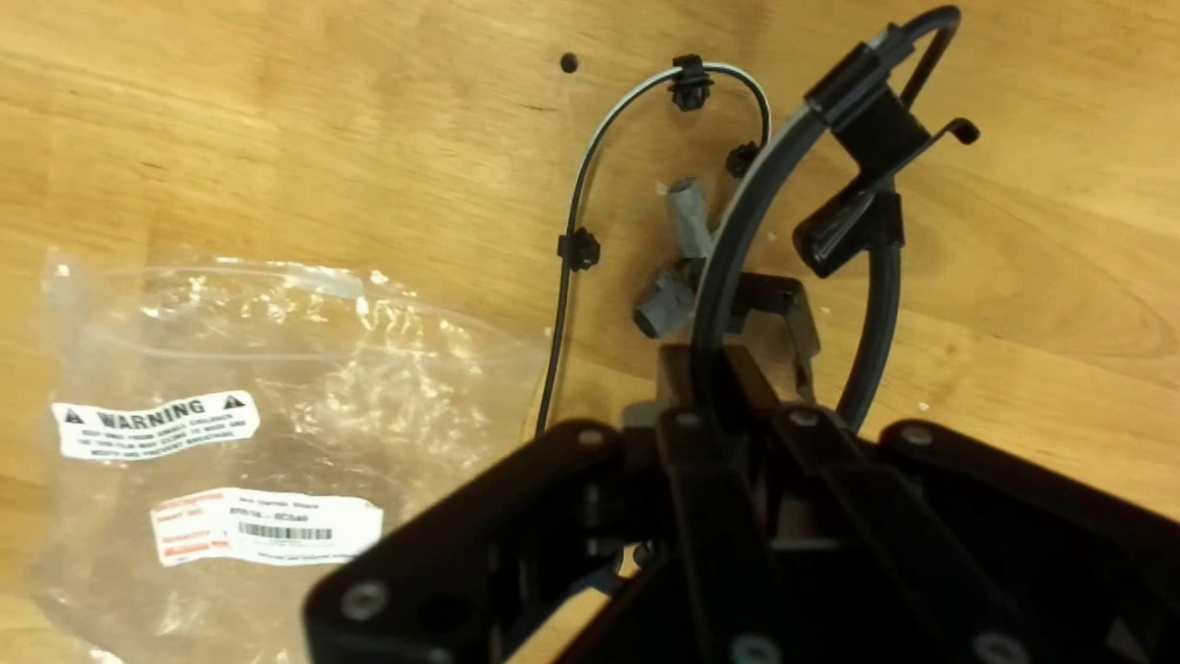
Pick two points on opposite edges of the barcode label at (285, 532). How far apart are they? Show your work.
Actual size: about 5.3 cm
Opposite edges: (239, 529), (331, 536)
Size in the image = sqrt((331 - 239)^2 + (536 - 529)^2) = 92 px
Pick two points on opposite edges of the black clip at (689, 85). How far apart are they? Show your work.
Actual size: about 2.7 cm
Opposite edges: (686, 110), (695, 54)
Size in the image = sqrt((695 - 686)^2 + (110 - 54)^2) = 57 px
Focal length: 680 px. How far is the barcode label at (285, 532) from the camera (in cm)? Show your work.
Depth = focal length * actual size / size in the image = 680 * 5.3 / 92 = 39.2 cm
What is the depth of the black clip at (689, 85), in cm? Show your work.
Depth = focal length * actual size / size in the image = 680 * 2.7 / 57 = 32.2 cm
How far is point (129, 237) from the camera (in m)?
0.36
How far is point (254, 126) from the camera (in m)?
0.34
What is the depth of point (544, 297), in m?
0.36
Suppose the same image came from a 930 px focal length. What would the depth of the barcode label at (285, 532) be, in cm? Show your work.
Depth = focal length * actual size / size in the image = 930 * 5.3 / 92 = 53.6 cm
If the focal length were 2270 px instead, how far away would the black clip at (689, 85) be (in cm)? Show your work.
Depth = focal length * actual size / size in the image = 2270 * 2.7 / 57 = 107.5 cm
